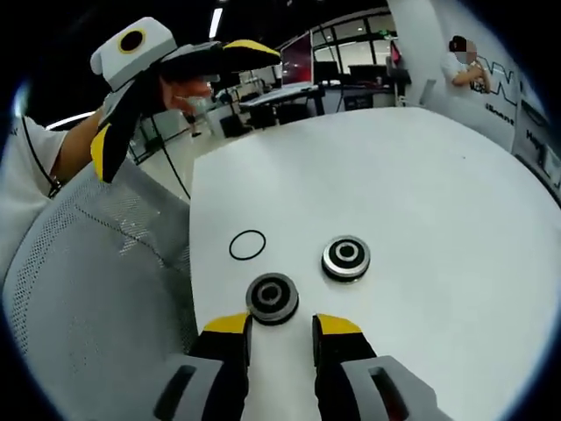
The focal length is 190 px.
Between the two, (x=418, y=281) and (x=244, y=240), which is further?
(x=244, y=240)

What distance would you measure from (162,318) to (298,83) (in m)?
0.784

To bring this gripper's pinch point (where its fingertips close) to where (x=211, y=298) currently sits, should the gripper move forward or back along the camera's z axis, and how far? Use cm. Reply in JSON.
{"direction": "forward", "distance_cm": 3.7}

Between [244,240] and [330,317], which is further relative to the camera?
[244,240]

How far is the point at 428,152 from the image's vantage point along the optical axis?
0.277 metres

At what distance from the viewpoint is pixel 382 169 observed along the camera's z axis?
0.836 ft

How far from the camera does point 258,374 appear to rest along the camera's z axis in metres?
0.106

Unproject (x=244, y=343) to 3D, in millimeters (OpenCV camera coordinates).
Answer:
(-18, 58, 75)

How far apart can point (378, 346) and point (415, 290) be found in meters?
0.059

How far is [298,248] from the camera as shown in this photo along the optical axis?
0.186m

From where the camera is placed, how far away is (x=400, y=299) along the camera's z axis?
122mm

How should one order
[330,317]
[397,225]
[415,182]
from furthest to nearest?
[415,182] → [397,225] → [330,317]

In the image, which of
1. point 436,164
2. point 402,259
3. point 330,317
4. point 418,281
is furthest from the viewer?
point 436,164

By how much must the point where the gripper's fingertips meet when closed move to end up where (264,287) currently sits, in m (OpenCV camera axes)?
(-0.019, -0.010, 0.017)

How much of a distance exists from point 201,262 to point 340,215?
0.561 feet

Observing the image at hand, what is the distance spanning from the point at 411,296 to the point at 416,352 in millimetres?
49

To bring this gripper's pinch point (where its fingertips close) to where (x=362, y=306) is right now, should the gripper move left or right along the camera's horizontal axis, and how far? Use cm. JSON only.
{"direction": "right", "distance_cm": 6.0}

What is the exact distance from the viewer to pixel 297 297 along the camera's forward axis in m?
0.139

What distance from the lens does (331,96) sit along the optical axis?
57.24 inches

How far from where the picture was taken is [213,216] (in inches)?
10.14

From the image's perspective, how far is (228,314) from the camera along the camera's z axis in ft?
0.487

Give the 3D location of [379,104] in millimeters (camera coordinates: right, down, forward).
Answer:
(1046, -1281, 1511)

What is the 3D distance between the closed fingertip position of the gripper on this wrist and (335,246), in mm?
66

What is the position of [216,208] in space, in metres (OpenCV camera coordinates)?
(-0.102, -0.022, 0.270)

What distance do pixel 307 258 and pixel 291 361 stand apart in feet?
0.317

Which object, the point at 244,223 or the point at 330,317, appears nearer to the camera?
the point at 330,317

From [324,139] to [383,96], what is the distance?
1879 millimetres
